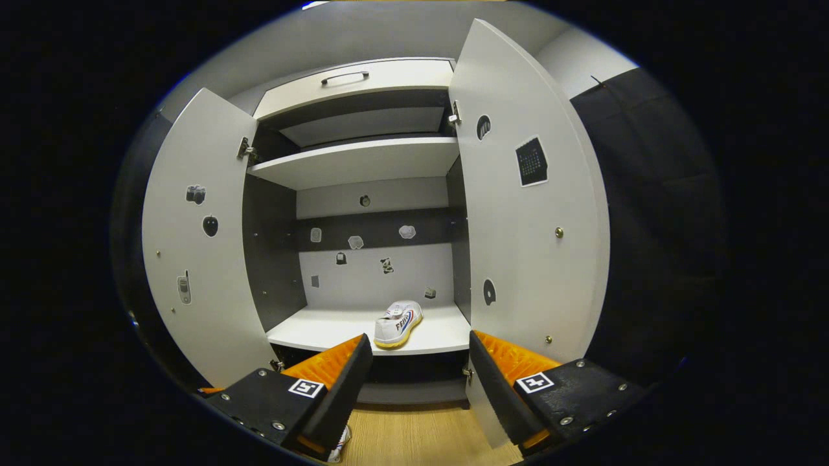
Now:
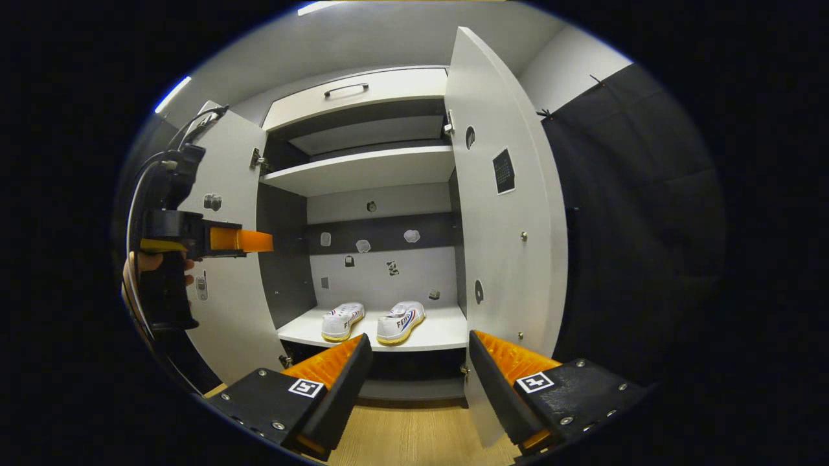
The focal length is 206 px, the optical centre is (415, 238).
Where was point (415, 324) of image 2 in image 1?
[413, 325]
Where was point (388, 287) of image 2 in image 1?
[382, 286]
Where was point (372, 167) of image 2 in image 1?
[368, 158]
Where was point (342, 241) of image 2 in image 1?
[333, 237]
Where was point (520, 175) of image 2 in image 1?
[554, 165]
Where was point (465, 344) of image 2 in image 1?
[467, 346]
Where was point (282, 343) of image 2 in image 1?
[272, 347]
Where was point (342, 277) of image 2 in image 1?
[334, 275]
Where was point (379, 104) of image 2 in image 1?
[379, 93]
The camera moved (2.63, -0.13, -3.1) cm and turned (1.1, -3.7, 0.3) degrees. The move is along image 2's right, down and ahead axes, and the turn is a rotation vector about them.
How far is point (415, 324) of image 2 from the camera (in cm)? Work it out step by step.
Same point in image 1: (413, 325)
Lens distortion: too large to triangulate
Depth by eye ≈ 49.1 cm
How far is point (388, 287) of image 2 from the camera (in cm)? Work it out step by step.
Same point in image 1: (382, 286)
Lens distortion: too large to triangulate
Depth by eye ≈ 65.3 cm
